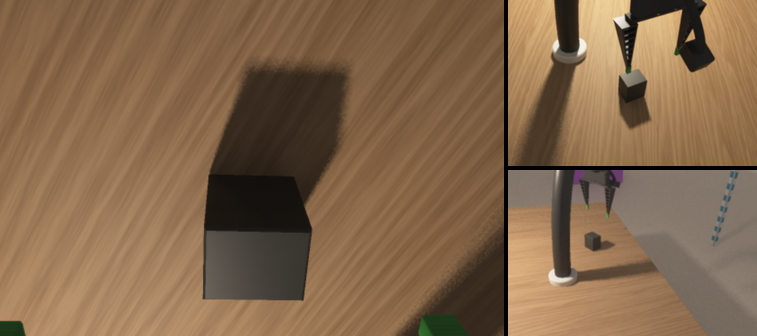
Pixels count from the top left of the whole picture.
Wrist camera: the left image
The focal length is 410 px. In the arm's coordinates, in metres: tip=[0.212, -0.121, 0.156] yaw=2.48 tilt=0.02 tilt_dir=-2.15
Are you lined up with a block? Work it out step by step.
Block: pixel (255, 239)
Going straight down, the gripper lands at: (225, 142)
Error right in the picture ≈ 0.014 m
Error up in the picture ≈ -0.026 m
Picture right, in the arm's axes = (cos(yaw), sin(yaw)) = (cos(2.48), sin(2.48)) = (-0.789, 0.614)
Picture up, in the arm's axes = (-sin(yaw), cos(yaw)) = (-0.614, -0.789)
Move = error right × picture right + error up × picture up = 0.014 × (-0.789, 0.614) + (-0.026) × (-0.614, -0.789) = (0.005, 0.029) m
New position = tip + move = (0.212, -0.121) + (0.005, 0.029) = (0.217, -0.092) m
Distance to move = √(0.005² + 0.029²) = 0.029 m
Lined up (within 0.02 m)? 0.029 ≥ 0.02, so no
